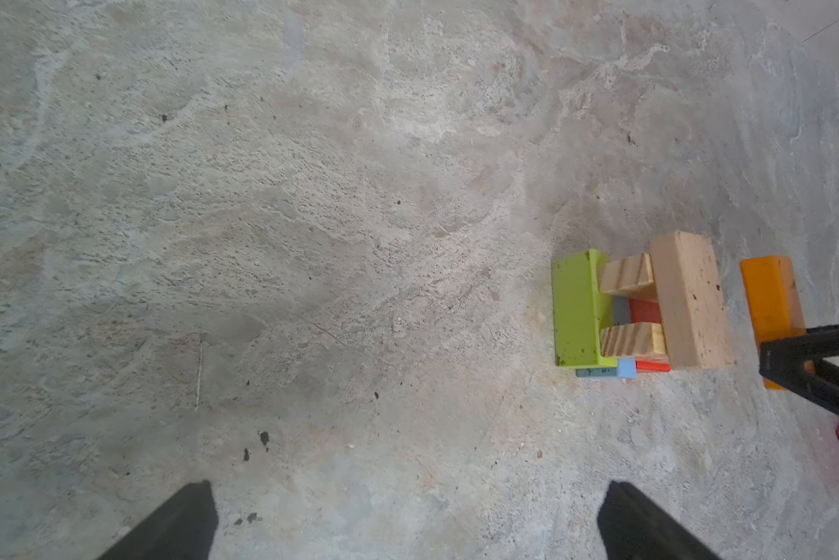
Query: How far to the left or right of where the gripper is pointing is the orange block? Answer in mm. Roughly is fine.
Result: right by 174
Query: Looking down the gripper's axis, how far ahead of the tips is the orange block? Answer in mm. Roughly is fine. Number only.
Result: 107
